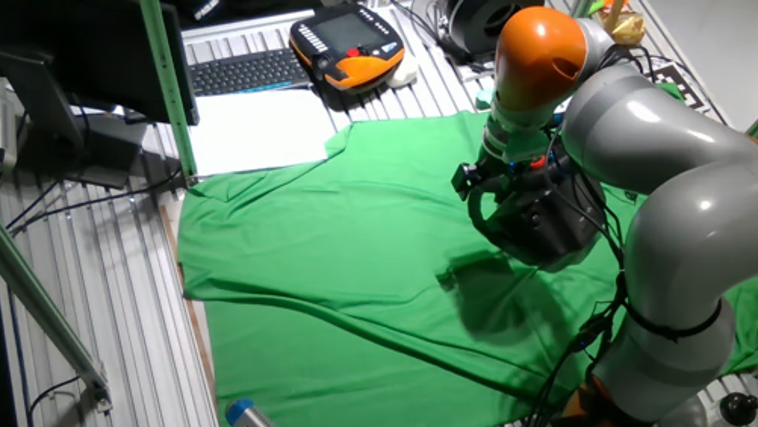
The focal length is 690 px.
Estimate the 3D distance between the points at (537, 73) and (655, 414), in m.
0.489
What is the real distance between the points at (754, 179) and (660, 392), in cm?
29.7
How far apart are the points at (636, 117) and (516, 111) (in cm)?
26.3
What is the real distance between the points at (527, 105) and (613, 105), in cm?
21.3
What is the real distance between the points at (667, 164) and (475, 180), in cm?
48.0
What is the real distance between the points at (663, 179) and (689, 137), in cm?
5.8
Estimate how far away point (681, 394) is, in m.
0.868
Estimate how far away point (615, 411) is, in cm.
91.4
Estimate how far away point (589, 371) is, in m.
0.964
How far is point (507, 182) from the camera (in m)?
1.329
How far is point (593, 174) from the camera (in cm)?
88.3
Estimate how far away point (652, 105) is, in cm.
82.3
